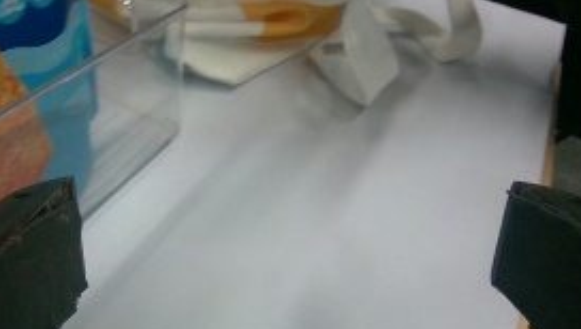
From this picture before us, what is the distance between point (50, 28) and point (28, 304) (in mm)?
122

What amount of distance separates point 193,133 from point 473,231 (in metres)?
0.164

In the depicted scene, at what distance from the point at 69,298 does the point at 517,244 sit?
0.085 metres

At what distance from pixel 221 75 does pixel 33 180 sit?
15.5 cm

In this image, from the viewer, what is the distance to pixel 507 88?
37.5 cm

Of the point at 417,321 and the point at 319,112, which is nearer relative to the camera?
the point at 417,321

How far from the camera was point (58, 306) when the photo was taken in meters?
0.080

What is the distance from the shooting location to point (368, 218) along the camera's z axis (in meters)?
0.246

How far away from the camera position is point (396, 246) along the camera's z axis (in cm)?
23.6

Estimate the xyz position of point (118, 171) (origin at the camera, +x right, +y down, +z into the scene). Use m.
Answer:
(-0.085, 0.004, 0.223)

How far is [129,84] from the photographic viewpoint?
0.199m

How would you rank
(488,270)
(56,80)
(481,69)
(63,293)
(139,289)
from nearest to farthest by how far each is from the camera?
(63,293) → (56,80) → (139,289) → (488,270) → (481,69)

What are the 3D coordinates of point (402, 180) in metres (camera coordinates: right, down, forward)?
(0.064, 0.009, 0.274)

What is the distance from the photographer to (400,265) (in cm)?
22.7

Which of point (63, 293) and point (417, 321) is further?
point (417, 321)

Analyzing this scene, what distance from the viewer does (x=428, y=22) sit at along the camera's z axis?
0.399 metres

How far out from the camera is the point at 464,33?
36.2 cm

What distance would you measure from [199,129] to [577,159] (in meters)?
1.450

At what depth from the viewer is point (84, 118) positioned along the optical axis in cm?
18.0

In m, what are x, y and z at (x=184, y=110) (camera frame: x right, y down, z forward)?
(-0.066, -0.034, 0.285)

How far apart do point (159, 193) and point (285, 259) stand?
7.3cm

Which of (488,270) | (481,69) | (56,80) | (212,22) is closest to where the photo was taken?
(56,80)

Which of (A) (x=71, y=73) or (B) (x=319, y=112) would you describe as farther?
(B) (x=319, y=112)
